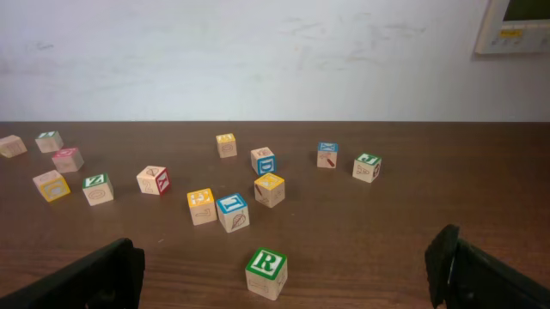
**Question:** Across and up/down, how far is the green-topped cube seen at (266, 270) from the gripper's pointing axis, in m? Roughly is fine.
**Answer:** Move the gripper 0.01 m left and 0.13 m down.

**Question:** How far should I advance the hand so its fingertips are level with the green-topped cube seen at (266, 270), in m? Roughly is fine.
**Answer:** About 0.11 m along the axis.

